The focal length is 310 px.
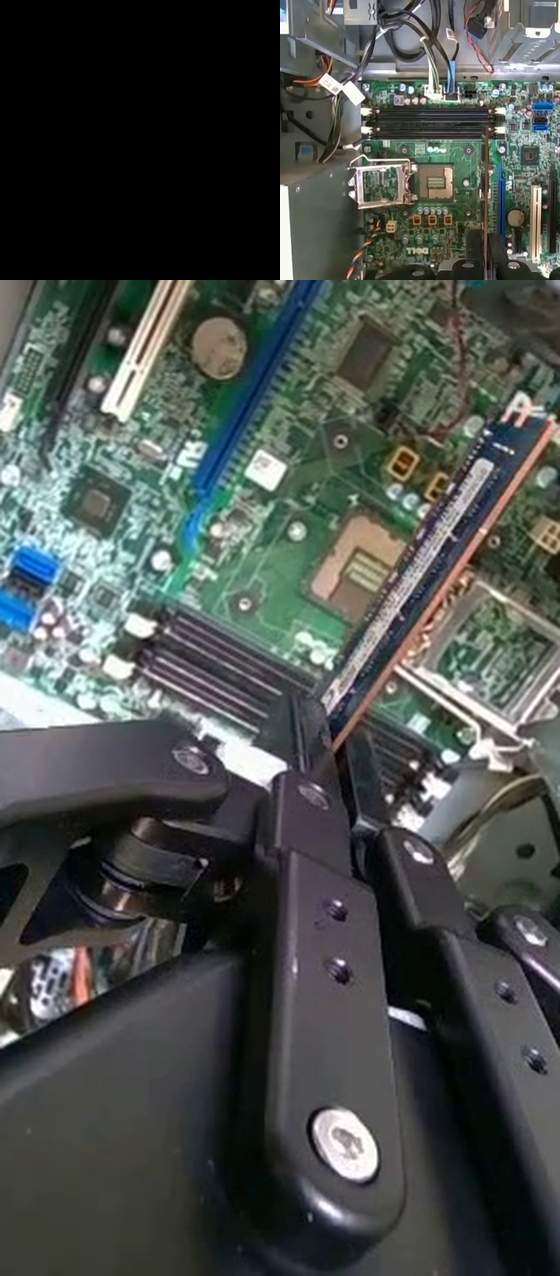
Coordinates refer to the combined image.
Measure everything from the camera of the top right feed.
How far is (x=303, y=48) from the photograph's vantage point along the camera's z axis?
1.099 feet

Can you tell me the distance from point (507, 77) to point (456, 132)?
0.088 meters

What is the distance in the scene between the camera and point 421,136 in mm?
356

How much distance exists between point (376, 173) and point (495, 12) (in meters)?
0.217

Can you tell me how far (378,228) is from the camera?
366mm

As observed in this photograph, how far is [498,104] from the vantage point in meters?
0.348

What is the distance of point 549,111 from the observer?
34.1 cm

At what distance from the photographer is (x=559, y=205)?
347mm

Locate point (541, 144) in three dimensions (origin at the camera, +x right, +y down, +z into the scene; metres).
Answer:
(0.142, 0.004, 0.345)

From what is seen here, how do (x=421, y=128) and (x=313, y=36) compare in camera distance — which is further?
(x=421, y=128)

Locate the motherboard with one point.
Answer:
(434, 148)

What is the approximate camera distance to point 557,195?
13.43 inches

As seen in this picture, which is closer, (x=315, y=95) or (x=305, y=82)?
(x=305, y=82)

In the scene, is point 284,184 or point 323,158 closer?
point 284,184

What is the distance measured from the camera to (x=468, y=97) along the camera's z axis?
13.51 inches

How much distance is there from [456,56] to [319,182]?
0.644 ft

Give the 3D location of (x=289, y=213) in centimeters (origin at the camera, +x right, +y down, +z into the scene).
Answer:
(-9.4, 5.4, 23.6)
